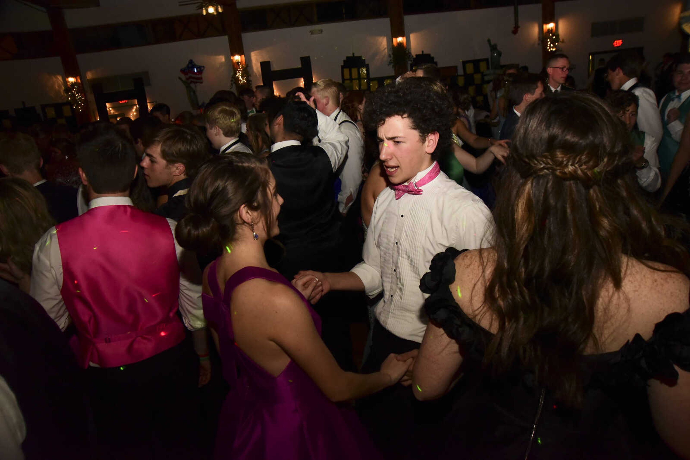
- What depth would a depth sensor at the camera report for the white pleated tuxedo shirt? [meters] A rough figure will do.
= 1.6
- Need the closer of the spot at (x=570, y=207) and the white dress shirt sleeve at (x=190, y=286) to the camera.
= spot at (x=570, y=207)
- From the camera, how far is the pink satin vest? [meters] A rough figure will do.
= 1.6
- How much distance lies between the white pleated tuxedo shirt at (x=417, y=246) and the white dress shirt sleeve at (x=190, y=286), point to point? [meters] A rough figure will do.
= 0.7
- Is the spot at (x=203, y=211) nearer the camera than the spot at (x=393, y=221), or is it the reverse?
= spot at (x=203, y=211)
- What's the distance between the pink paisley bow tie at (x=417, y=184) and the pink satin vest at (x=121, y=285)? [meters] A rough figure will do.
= 0.9
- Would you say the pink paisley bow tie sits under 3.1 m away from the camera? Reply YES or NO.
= YES.
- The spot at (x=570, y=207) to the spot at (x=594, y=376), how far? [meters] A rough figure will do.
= 0.3
